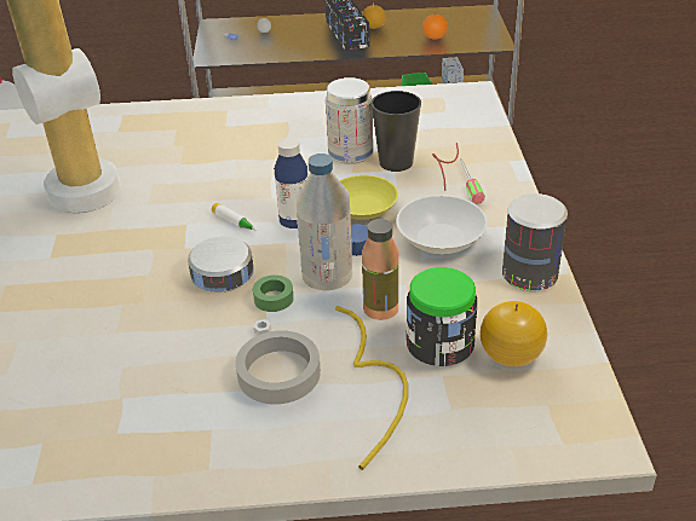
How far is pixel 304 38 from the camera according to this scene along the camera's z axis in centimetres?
250.2

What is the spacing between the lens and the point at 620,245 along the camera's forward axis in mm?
2460

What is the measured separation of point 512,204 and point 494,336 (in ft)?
0.64

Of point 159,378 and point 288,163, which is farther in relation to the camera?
point 288,163

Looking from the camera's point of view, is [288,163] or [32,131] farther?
[32,131]

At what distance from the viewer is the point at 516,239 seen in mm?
1124

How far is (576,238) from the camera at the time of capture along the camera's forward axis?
249.2cm

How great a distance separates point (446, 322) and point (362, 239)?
251 mm

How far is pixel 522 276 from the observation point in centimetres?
114.9

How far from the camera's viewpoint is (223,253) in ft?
3.92

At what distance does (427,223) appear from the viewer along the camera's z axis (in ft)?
4.21

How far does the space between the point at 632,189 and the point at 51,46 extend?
6.336 feet

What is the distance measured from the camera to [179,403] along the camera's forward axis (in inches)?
40.67

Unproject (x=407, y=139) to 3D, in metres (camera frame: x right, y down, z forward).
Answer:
(0.090, -0.184, 1.362)

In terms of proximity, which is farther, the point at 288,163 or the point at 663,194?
the point at 663,194

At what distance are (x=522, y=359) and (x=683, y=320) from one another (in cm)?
135.0

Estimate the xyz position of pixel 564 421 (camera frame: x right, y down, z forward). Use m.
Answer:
(0.241, 0.179, 0.991)
